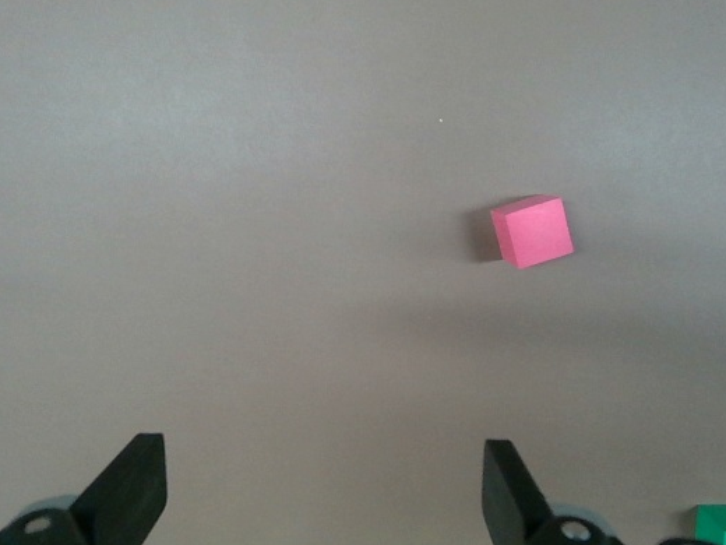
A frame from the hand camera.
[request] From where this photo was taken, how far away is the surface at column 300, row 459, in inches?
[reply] Around 26.0 in.
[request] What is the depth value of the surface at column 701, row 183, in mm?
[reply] 602 mm from the camera.
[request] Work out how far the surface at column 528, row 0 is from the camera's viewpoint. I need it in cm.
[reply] Close to 56.3 cm.
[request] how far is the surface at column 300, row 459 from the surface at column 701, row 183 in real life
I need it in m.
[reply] Around 0.563 m.
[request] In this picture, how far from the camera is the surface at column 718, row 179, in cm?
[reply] I'd say 60.1 cm.
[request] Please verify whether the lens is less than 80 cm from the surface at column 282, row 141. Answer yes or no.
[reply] yes
